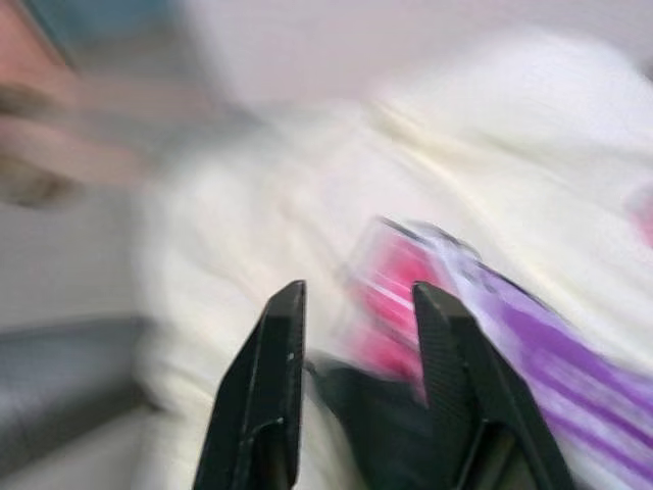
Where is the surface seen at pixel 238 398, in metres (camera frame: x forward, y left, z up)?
(0.072, 0.015, -0.028)

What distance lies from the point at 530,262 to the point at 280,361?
0.207 m

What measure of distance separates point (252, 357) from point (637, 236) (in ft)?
0.884

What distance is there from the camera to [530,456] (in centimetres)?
6.3

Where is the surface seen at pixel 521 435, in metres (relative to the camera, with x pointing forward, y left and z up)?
(0.065, -0.031, -0.031)

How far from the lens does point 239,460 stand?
0.204ft

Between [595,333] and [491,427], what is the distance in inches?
6.62

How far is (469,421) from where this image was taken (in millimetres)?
73

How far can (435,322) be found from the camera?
9.5cm

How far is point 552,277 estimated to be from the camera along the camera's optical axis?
23.1cm

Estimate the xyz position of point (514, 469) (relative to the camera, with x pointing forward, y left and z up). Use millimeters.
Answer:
(66, -30, -36)

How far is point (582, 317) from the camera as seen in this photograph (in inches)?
8.18

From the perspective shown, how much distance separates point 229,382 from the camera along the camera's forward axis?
0.075 metres

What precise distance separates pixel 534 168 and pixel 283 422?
0.304 meters

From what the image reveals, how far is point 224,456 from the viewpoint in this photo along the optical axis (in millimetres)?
63

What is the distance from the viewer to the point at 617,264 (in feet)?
0.741

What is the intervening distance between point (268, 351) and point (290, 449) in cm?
1.8
